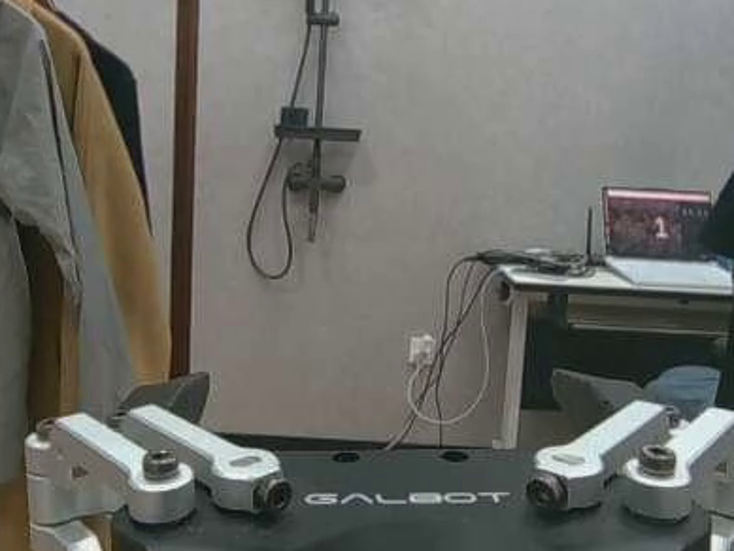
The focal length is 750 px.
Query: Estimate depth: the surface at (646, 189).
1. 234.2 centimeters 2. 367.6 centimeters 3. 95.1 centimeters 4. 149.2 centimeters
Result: 1. 234.2 centimeters
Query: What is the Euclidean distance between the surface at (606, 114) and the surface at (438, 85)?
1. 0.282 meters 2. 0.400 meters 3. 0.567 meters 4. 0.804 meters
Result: 3. 0.567 meters
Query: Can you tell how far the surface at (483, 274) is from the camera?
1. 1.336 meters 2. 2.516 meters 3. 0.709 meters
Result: 2. 2.516 meters
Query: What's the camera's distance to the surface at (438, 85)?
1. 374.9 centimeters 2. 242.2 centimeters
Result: 2. 242.2 centimeters
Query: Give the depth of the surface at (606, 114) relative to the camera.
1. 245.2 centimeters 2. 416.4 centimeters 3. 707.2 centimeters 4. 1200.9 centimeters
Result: 1. 245.2 centimeters
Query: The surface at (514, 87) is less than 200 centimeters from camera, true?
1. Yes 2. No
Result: 2. No
